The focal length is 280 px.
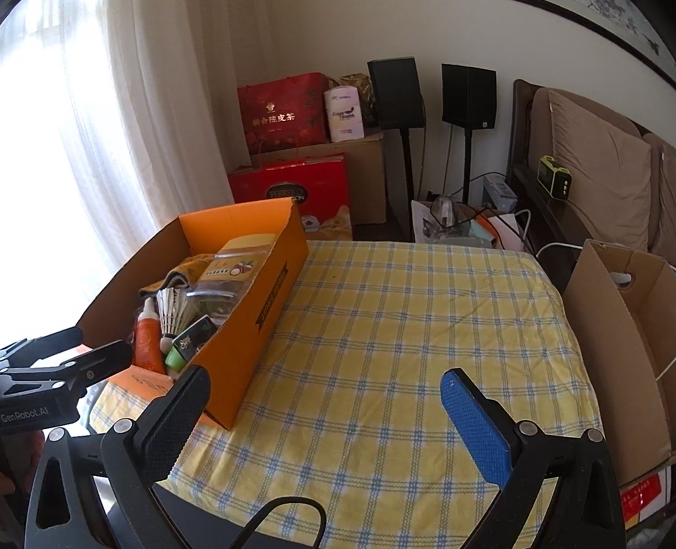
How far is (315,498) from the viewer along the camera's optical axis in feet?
0.546

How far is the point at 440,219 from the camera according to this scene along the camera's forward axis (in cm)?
71.2

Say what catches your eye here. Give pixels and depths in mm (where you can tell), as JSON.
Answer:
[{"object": "orange cardboard box", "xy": [261, 312], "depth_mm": 268}, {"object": "sofa", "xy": [604, 168]}, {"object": "yellow checked tablecloth", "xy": [400, 339], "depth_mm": 288}, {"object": "brown open carton", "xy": [626, 348]}]

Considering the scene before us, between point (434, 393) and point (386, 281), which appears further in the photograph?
point (386, 281)

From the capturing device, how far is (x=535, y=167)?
2.550 ft

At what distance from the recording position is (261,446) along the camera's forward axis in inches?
8.14

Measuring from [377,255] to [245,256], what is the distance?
0.627 feet

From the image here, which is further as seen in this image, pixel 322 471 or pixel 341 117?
pixel 341 117

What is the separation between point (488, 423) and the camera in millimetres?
65

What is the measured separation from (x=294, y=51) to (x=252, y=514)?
1.241 metres

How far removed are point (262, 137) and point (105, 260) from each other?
51.5cm

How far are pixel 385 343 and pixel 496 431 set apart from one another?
0.229 metres

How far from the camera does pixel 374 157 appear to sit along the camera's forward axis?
71.3cm

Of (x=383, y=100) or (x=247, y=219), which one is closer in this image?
(x=247, y=219)

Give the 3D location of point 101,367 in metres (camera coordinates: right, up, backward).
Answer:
(-0.134, -0.051, -0.108)

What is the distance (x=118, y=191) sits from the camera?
373 mm

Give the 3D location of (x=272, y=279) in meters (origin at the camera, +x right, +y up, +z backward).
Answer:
(-0.070, -0.005, -0.293)

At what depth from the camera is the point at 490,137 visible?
88.9cm
